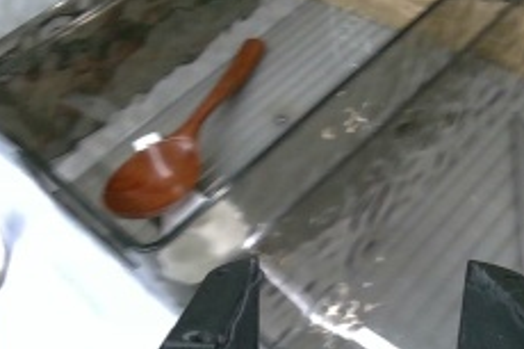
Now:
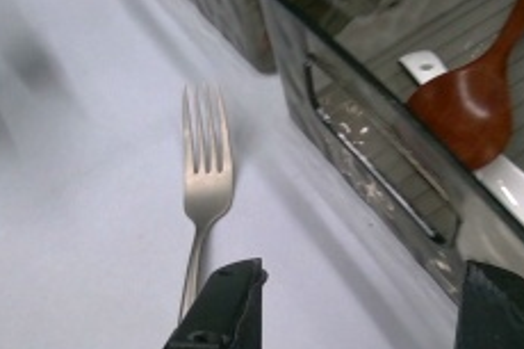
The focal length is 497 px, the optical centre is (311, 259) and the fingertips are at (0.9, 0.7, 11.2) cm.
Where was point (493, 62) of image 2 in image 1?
[187, 132]
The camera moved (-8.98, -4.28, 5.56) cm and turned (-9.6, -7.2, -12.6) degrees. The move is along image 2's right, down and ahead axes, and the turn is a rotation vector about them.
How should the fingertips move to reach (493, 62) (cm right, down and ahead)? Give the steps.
Same point in image 1: (187, 132)
Lens distortion: small
Without the rotation = (187, 132) rotated by (9.6, 7.2, 12.6) degrees = (287, 24)
Disparity in x = 287 − 493 = -206 px
Pixels from centre = 287 − 311 = -24 px
Depth = (focal length × move right − pixels from centre × move ahead) ÷ disparity = (497 × (-8.98) − (-24) × 5.56) ÷ (-206) = (-4463.06 − (-133.44)) ÷ (-206) = -4329.62 ÷ (-206) = 21.0 cm
Right of the camera = (x − centre x) × depth ÷ focal length = (493 − 311) × 21.0 ÷ 497 = 7.7 cm
Down from the camera = (y − centre y) × depth ÷ focal length = (62 − 259) × 21.0 ÷ 497 = -8.3 cm
Offset = (right, down, depth) − fingertips = (7.7, -8.3, 21.0) − (0.9, 0.7, 11.2) = (6.8, -9.0, 9.8) cm
Would the fingertips close on that exact spot? no
